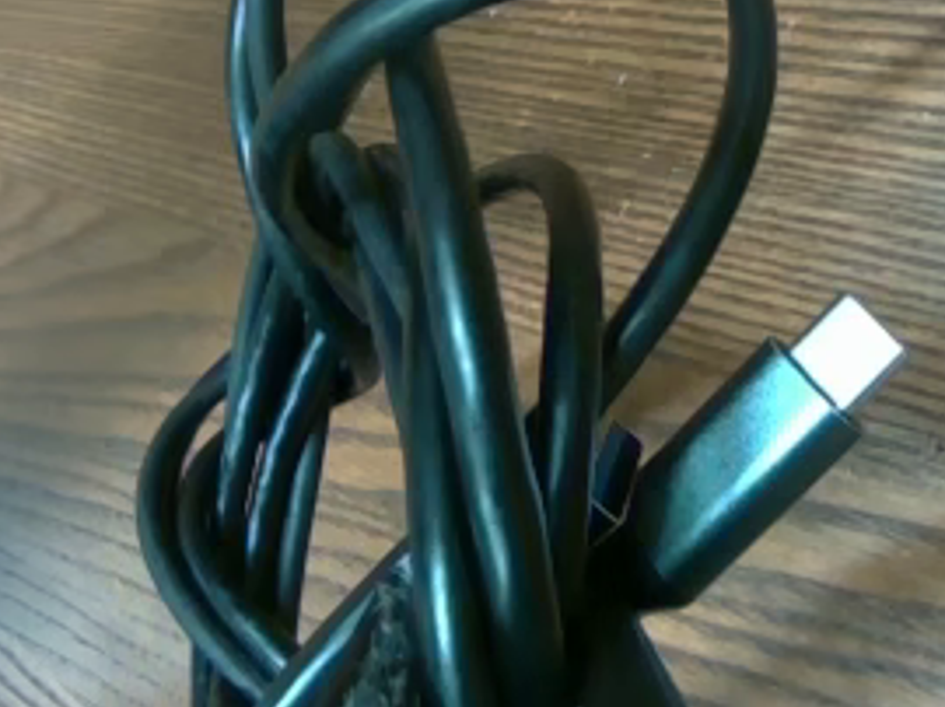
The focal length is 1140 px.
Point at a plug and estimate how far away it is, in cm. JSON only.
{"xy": [768, 435], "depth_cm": 9.7}
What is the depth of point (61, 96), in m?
0.360
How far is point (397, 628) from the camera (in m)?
0.077
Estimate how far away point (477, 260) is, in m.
0.085
